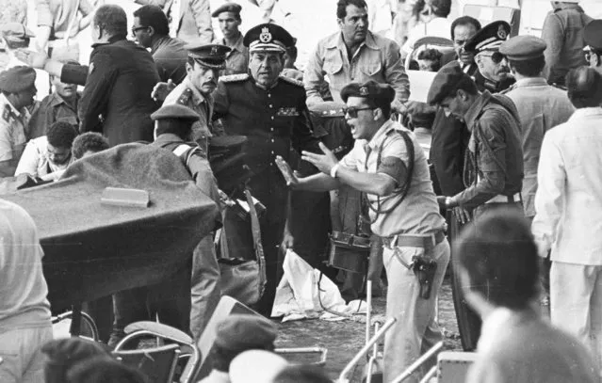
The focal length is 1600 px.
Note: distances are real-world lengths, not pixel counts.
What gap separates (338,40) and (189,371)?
222 inches

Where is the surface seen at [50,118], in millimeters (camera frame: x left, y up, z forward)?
(2076, 609, 13234)

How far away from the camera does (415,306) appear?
9.04m

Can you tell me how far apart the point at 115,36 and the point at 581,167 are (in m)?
3.73

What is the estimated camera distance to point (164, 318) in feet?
32.7

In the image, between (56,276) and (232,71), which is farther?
(232,71)

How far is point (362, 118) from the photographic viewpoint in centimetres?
915

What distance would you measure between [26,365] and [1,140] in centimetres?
640

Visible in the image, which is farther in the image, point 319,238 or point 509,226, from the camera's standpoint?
point 319,238

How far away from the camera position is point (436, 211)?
9133 mm

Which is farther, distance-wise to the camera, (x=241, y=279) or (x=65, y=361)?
(x=241, y=279)

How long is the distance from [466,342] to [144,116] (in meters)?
2.72

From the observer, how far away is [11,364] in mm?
6879

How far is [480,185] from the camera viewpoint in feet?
32.0

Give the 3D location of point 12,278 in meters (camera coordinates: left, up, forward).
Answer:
(1.25, -0.37, 6.91)

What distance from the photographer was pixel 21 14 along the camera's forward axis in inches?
632

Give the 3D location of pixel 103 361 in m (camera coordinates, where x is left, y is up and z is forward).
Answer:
(0.59, -0.51, 4.73)

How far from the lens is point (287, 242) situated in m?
12.1

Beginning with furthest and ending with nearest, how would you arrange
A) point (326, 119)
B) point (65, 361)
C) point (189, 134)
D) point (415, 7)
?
point (415, 7) > point (326, 119) > point (189, 134) > point (65, 361)

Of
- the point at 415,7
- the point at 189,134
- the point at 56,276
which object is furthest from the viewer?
the point at 415,7

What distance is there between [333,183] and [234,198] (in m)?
1.37

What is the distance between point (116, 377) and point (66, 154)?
6343 mm

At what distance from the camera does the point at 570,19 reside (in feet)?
42.2
